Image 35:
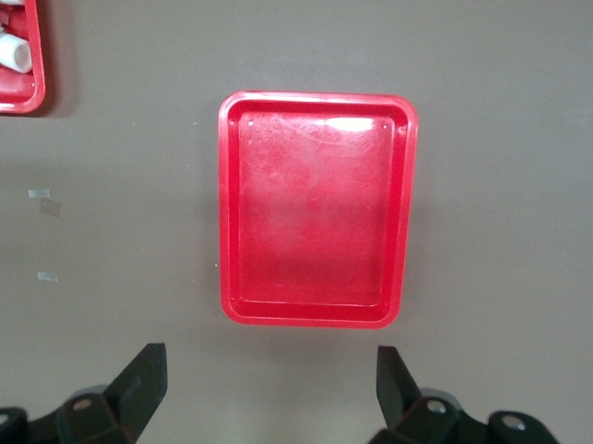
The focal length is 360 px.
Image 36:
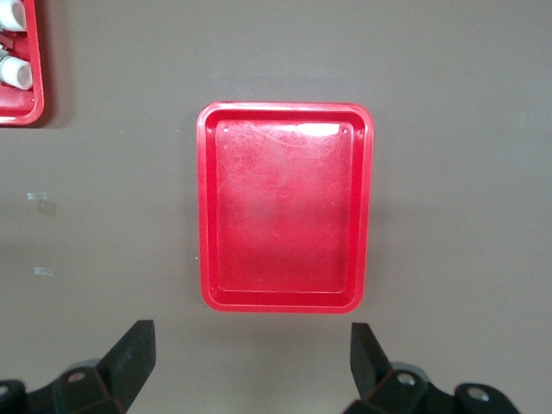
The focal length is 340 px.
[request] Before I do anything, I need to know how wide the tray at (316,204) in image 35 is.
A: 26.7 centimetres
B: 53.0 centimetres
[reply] A
